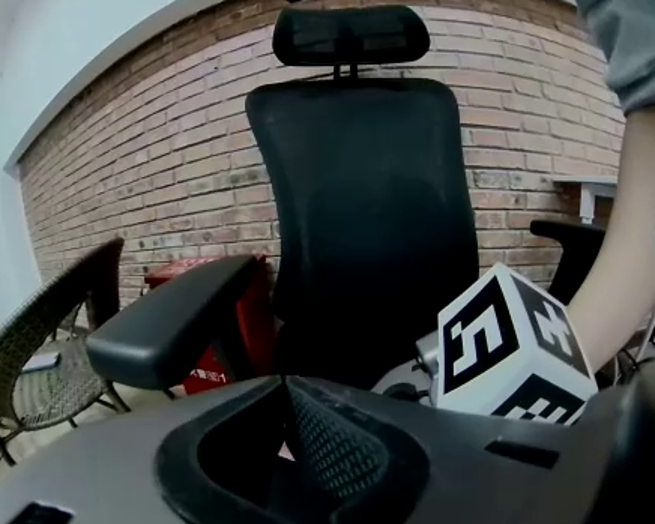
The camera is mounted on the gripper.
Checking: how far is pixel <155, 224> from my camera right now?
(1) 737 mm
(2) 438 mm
(1)
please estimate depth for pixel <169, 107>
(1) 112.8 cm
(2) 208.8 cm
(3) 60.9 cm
(3)
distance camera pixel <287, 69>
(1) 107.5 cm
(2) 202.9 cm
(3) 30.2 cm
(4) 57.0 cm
(4)
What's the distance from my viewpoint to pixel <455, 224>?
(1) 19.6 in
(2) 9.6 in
(1)
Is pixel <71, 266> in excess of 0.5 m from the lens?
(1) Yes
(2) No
(2)
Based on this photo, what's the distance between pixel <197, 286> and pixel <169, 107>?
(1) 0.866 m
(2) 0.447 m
(1)
